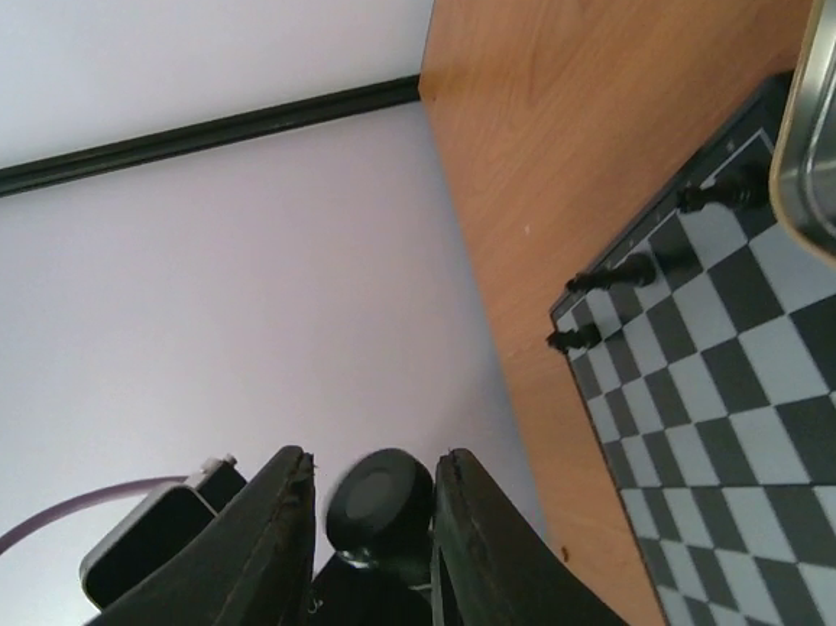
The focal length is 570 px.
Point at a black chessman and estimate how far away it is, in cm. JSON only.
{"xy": [638, 271], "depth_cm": 30.0}
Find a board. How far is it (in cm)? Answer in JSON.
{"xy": [706, 386], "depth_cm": 27.7}
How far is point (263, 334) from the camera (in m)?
0.772
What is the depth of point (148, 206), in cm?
81.1
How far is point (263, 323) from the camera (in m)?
0.776
